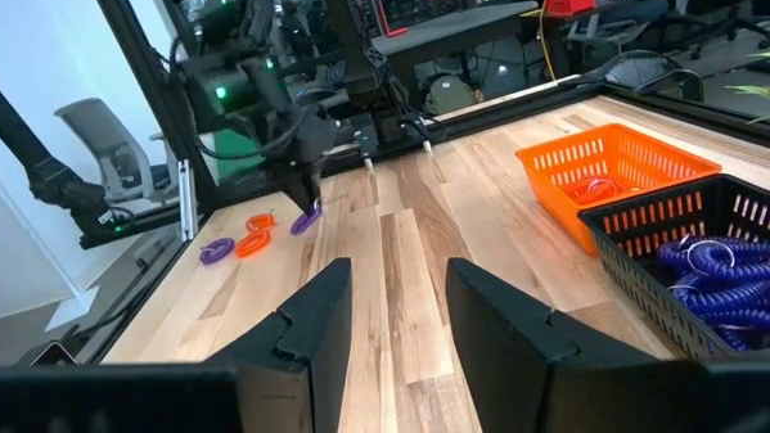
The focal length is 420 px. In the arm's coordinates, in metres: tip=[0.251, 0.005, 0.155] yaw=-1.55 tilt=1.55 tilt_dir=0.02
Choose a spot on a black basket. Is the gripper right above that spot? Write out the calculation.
Black basket: pixel (716, 206)
Where the gripper would land: below the picture
Gap right in the picture ~ 0.222 m
Gap up in the picture ~ 0.190 m
Picture right, in the arm's axes = (cos(yaw), sin(yaw)) = (cos(-1.55), sin(-1.55)) = (0.021, -1.000)
Picture up, in the arm's axes = (-sin(yaw), cos(yaw)) = (1.000, 0.021)
Move = gap right * picture right + gap up * picture up = 0.222 * (0.021, -1.000) + 0.190 * (1.000, 0.021) = (0.195, -0.218) m
Target = tip + move = (0.251, 0.005) + (0.195, -0.218) = (0.446, -0.213) m
Length of the move = sqrt(0.195**2 + (-0.218)**2) = 0.292 m
Lined up (within 0.02 m)? 0.292 >= 0.02, so no
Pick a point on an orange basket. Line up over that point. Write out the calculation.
Orange basket: pixel (603, 165)
Where the gripper would land: below the picture
Gap right in the picture ~ 0.215 m
Gap up in the picture ~ 0.338 m
Picture right, in the arm's axes = (cos(yaw), sin(yaw)) = (cos(-1.55), sin(-1.55)) = (0.021, -1.000)
Picture up, in the arm's axes = (-sin(yaw), cos(yaw)) = (1.000, 0.021)
Move = gap right * picture right + gap up * picture up = 0.215 * (0.021, -1.000) + 0.338 * (1.000, 0.021) = (0.343, -0.208) m
Target = tip + move = (0.251, 0.005) + (0.343, -0.208) = (0.594, -0.203) m
Length of the move = sqrt(0.343**2 + (-0.208)**2) = 0.401 m
Lined up before moving (within 0.02 m)? 0.401 >= 0.02, so no
